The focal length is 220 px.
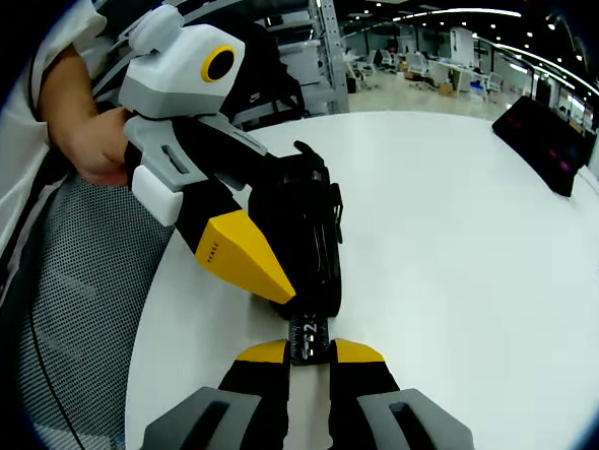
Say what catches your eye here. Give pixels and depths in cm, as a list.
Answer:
- blade (308, 337): 10.9 cm
- case (303, 240): 10.9 cm

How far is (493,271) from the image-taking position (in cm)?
12.0

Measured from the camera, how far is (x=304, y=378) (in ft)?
0.356

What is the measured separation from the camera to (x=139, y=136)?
0.089 meters

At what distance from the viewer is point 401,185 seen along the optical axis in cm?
20.7

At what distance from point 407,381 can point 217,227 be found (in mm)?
137

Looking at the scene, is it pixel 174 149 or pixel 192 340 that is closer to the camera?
pixel 174 149

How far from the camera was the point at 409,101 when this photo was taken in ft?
7.417

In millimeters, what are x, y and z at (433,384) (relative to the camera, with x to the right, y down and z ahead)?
(80, 97, 85)

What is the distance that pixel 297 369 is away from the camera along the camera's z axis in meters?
0.113

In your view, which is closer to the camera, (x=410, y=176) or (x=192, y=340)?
(x=192, y=340)

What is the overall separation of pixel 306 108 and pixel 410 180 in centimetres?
83.0

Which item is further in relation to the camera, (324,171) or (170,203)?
(324,171)

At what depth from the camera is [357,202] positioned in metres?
0.200

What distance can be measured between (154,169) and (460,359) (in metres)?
0.210

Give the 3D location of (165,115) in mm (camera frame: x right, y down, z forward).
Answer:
(-87, -72, 107)

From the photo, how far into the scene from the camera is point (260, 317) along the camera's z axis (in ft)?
0.467

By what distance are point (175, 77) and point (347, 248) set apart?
172mm
